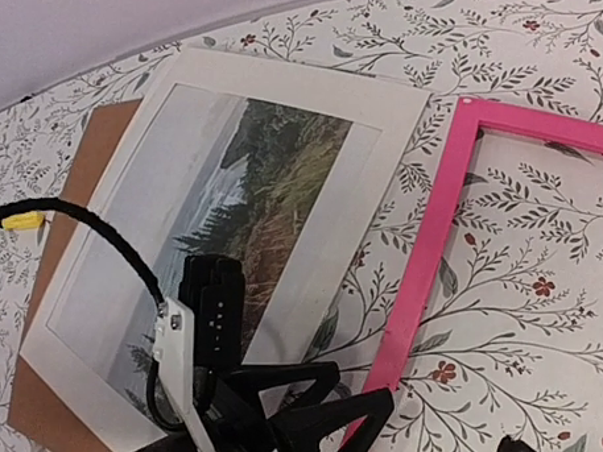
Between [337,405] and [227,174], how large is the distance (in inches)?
9.89

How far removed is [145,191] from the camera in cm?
43.8

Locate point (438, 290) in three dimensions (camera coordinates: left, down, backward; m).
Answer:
(-0.096, 0.045, -0.303)

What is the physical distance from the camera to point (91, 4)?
0.496m

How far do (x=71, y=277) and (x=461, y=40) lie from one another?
0.457 m

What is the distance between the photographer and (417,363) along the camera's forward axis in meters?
0.290

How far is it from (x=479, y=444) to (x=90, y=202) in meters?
0.446

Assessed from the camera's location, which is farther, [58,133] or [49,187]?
[58,133]

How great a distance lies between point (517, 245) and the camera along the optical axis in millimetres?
293

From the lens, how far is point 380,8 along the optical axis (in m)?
0.425

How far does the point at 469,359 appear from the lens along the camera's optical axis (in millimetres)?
277

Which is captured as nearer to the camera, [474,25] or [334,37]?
[474,25]

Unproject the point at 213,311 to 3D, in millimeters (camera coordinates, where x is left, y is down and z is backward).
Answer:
(39, 38, -194)

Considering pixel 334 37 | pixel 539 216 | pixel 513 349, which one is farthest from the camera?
pixel 334 37

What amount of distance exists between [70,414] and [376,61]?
1.476 feet

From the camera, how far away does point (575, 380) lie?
0.244 metres

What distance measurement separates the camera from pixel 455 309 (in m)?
0.293

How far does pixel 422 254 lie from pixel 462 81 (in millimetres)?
167

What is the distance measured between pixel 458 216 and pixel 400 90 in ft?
0.424

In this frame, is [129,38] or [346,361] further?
[129,38]

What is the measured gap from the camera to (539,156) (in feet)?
1.015

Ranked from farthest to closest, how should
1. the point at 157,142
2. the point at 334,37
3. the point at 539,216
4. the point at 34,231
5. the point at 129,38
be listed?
the point at 129,38 → the point at 34,231 → the point at 157,142 → the point at 334,37 → the point at 539,216

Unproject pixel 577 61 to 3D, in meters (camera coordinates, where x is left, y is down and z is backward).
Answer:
(-0.239, -0.147, -0.324)
